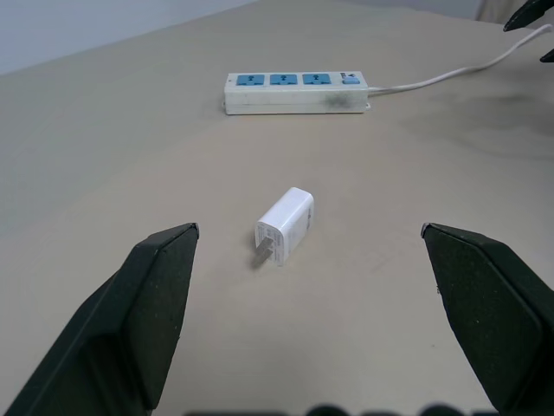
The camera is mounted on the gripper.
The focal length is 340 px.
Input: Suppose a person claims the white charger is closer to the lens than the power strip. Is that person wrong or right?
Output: Right.
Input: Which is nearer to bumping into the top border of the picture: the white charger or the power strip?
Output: The power strip.
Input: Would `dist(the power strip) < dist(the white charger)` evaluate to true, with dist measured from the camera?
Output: No.
